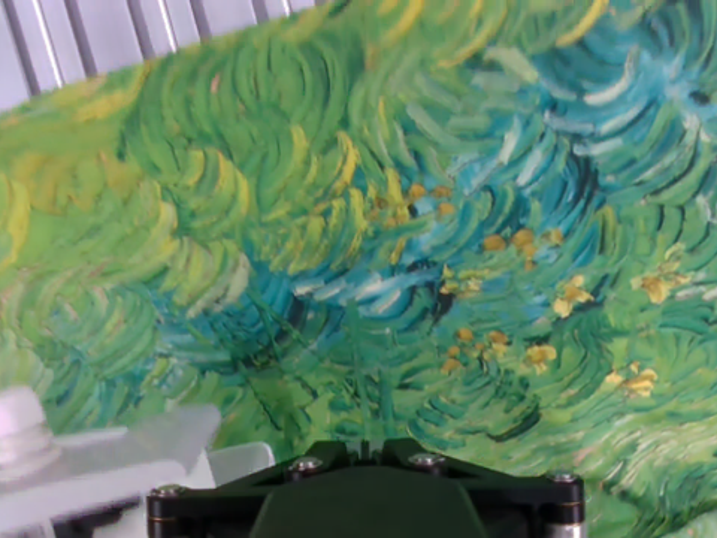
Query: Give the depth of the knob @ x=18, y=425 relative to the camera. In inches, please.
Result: Close to 12.0 inches.
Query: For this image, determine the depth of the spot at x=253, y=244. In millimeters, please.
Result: It's roughly 454 millimeters from the lens.
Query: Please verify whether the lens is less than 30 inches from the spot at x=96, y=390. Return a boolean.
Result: true
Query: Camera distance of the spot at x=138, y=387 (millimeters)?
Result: Depth: 464 millimeters.
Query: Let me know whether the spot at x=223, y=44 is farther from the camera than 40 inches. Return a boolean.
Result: false
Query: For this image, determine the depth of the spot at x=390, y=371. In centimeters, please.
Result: The spot at x=390, y=371 sits about 46.9 centimeters away.
